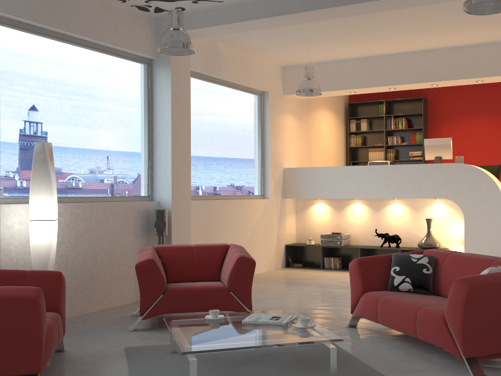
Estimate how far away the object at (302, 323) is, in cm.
453.7
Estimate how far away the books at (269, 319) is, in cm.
474.9
